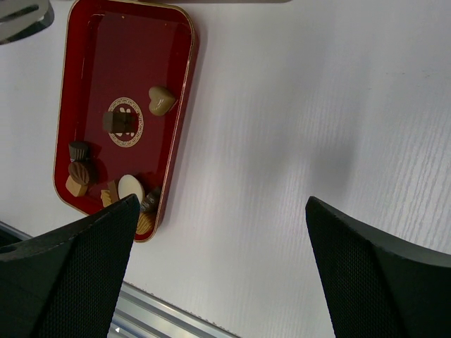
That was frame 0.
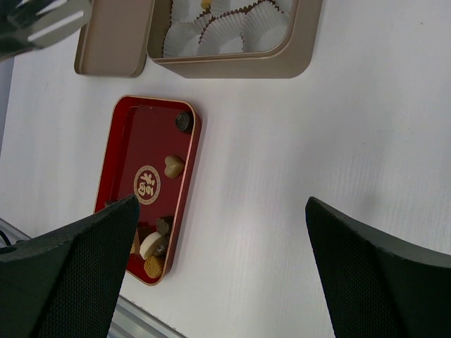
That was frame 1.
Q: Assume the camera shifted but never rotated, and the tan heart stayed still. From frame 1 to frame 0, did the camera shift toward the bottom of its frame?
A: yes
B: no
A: A: yes
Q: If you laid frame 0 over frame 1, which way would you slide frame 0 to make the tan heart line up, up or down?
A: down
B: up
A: A: down
